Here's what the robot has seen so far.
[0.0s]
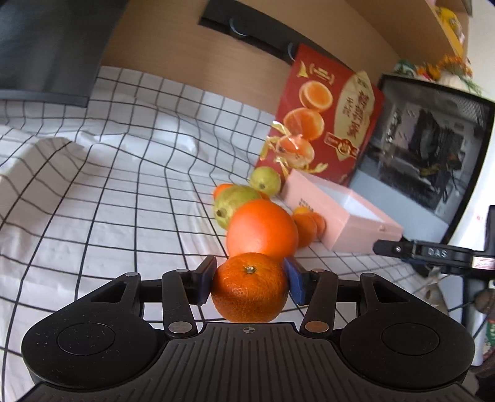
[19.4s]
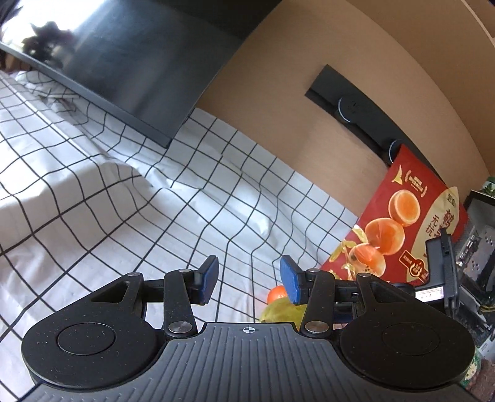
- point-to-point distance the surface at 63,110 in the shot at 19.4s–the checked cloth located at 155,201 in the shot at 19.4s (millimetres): 276
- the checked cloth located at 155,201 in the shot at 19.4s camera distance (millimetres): 337
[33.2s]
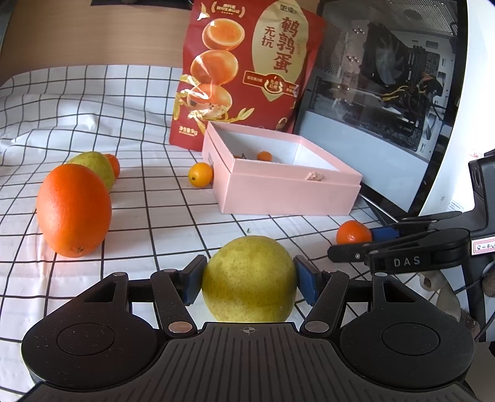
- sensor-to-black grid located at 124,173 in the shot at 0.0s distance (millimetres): 327
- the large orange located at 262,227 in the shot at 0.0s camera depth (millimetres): 203
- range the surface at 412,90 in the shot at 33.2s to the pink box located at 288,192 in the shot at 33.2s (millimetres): 333
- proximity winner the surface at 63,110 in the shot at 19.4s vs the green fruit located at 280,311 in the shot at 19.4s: green fruit located at 280,311 in the shot at 19.4s
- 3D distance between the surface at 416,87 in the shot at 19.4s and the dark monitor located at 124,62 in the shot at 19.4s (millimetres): 627
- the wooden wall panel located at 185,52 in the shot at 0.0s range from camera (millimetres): 401
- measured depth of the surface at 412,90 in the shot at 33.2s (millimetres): 316
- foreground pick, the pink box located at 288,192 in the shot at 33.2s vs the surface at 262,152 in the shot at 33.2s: pink box located at 288,192 in the shot at 33.2s
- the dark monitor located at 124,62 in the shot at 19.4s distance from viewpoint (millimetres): 271
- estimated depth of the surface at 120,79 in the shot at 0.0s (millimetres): 370
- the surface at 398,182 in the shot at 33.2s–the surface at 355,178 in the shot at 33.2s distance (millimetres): 79
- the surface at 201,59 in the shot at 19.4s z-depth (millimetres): 283
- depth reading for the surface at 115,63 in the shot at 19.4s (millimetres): 270
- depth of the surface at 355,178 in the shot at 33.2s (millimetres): 307
